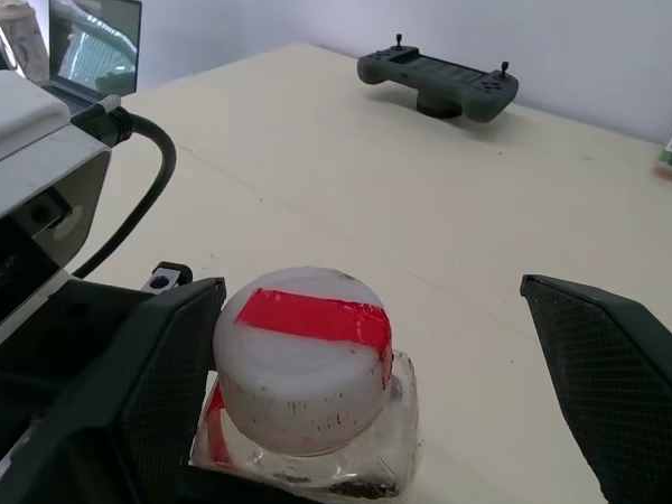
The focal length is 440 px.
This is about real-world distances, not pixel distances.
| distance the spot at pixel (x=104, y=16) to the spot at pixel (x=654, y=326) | 107.0 cm |
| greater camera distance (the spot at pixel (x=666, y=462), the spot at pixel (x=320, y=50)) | the spot at pixel (x=320, y=50) |
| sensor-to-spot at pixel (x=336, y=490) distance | 9.5 cm |
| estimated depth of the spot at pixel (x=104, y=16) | 87.1 cm |
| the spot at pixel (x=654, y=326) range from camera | 7.0 cm |
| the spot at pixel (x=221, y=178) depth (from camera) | 45.3 cm |
